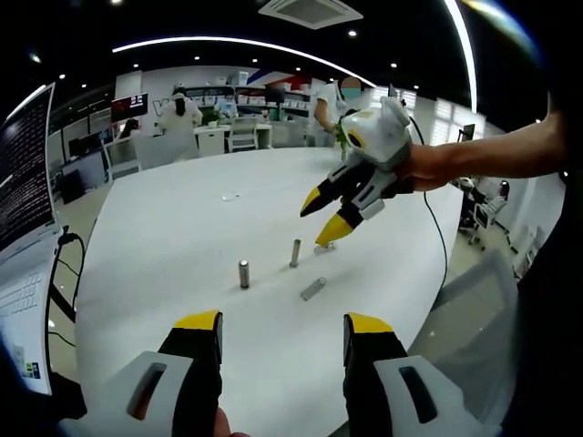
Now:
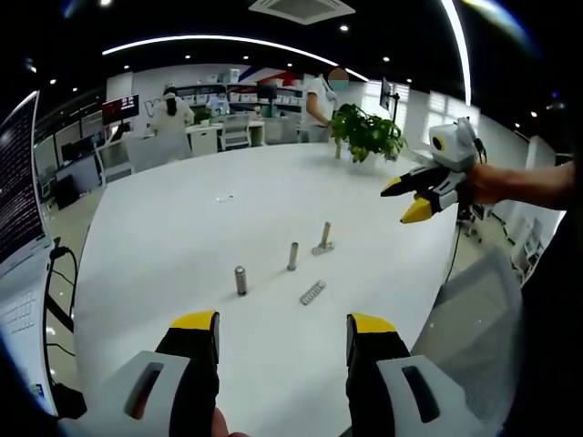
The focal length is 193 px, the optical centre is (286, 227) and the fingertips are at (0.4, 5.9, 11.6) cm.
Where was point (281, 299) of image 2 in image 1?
[283, 295]
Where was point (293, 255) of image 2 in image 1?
[296, 252]
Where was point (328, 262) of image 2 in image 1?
[330, 261]
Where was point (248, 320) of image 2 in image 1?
[251, 316]
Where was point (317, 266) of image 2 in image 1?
[319, 264]
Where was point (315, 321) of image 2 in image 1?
[316, 319]
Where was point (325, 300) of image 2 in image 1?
[325, 298]
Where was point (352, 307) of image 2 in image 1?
[351, 305]
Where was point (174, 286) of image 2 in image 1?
[179, 279]
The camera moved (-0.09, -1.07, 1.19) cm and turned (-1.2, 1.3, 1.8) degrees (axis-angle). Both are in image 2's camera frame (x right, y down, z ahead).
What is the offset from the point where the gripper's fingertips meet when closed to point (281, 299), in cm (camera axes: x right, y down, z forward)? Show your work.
Match in image 1: (283, 295)
Lens distortion: small
With the camera's turn undone = (283, 295) rotated by (1.2, -1.3, -1.8) degrees = (281, 291)
Parallax in y = 291 - 299 = -8 px, too small to triangulate
Depth: about 29.1 cm
Right of the camera: about -0.7 cm
Down from the camera: about 11.4 cm
From the fingertips = (right, down, depth) - fingertips = (-0.7, 11.4, 29.1) - (0.4, 5.9, 11.6) = (-1.1, 5.5, 17.5) cm
Is that point where the fingertips would close? no
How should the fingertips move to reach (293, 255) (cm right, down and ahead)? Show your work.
Match in image 1: (296, 252)
Lens distortion: small
With the camera's turn undone = (296, 252) rotated by (1.2, -1.3, -1.8) degrees = (292, 248)
Parallax in y = 248 - 255 = -7 px, too small to triangulate
Depth: about 32.4 cm
Right of the camera = (x - centre x) * depth / focal length = (293 - 286) * 32.4 / 193 = 1.2 cm
Down from the camera = (y - centre y) * depth / focal length = (255 - 227) * 32.4 / 193 = 4.7 cm
From the fingertips = (right, down, depth) - fingertips = (1.2, 4.7, 32.4) - (0.4, 5.9, 11.6) = (0.8, -1.2, 20.8) cm
Is that point where the fingertips would close? no
